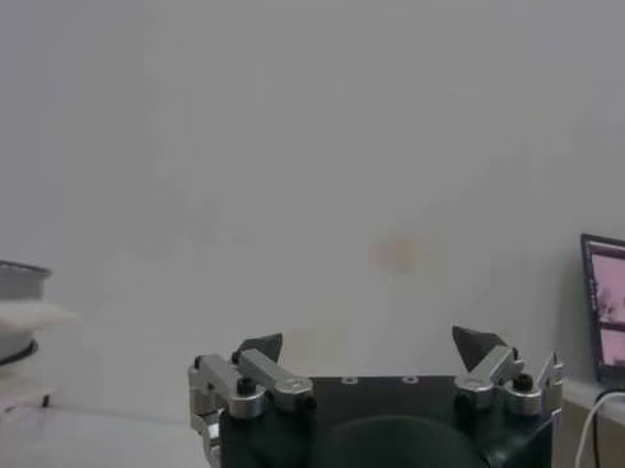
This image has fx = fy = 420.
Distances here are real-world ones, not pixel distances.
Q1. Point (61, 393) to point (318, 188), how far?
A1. 53.5 centimetres

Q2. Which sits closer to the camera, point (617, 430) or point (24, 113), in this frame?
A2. Point (617, 430)

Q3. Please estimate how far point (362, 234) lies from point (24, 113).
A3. 62.5 centimetres

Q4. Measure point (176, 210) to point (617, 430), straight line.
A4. 72.2 centimetres

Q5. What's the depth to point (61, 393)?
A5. 69.8 centimetres

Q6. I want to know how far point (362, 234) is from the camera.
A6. 75.1 centimetres

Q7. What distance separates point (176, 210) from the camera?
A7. 75.3 centimetres

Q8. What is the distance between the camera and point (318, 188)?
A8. 76.0 centimetres

